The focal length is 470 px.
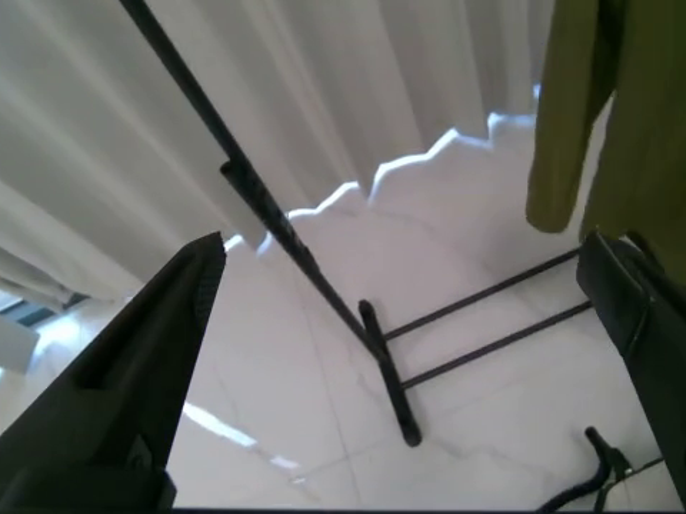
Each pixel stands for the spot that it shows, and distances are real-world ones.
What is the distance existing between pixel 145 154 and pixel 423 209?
31.98 inches

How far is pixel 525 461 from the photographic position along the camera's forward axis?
3.115 feet

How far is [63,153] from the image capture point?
4.053 ft

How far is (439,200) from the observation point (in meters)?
1.429

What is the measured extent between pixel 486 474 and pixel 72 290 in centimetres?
138.0

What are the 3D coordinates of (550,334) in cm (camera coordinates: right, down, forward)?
(49.3, 18.5, 107.9)

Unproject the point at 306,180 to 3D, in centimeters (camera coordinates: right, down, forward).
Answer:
(-11.4, -24.6, 151.0)

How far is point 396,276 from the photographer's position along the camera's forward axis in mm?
1329

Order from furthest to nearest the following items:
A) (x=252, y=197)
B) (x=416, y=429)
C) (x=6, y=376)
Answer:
(x=6, y=376)
(x=416, y=429)
(x=252, y=197)

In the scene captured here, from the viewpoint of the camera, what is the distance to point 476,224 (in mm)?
1332

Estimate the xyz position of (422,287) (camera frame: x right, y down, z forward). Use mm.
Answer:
(220, 85, 1277)

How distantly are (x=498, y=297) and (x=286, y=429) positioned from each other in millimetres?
632

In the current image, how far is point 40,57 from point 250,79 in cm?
46.2

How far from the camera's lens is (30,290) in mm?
1538

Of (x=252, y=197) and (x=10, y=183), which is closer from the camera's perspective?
(x=252, y=197)

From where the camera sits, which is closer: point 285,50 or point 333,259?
point 285,50

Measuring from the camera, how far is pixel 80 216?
136.3 cm

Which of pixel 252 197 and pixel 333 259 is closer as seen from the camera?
pixel 252 197

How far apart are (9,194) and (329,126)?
2.835 feet

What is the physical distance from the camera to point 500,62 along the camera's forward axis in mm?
1340

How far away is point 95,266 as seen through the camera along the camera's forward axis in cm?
149.2

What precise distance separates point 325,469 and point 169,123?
3.118ft

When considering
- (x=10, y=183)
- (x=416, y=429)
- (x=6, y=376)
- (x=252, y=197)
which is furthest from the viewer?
(x=6, y=376)
